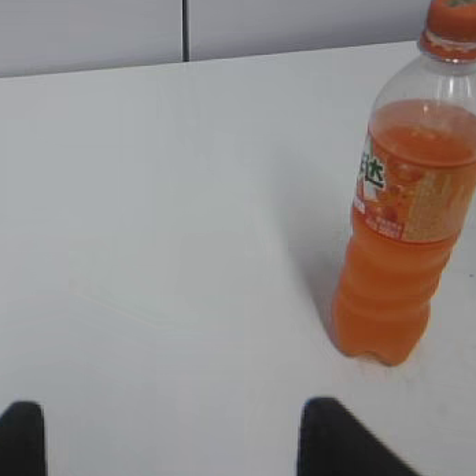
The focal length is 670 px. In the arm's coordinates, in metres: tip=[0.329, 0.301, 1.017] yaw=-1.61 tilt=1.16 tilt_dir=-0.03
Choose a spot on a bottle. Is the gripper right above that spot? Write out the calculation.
Bottle: pixel (410, 206)
Going straight down, the gripper lands: below the picture
Gap right in the picture ≈ 0.123 m
Gap up in the picture ≈ 0.204 m
Picture right, in the arm's axes = (cos(yaw), sin(yaw)) = (cos(-1.61), sin(-1.61)) = (-0.039, -0.999)
Picture up, in the arm's axes = (-sin(yaw), cos(yaw)) = (0.999, -0.039)
Move = gap right × picture right + gap up × picture up = 0.123 × (-0.039, -0.999) + 0.204 × (0.999, -0.039) = (0.199, -0.131) m
Target = tip + move = (0.329, 0.301) + (0.199, -0.131) = (0.528, 0.170) m
Length of the move = √(0.199² + (-0.131)²) = 0.238 m
Lined up (within 0.02 m)? 0.238 ≥ 0.02, so no
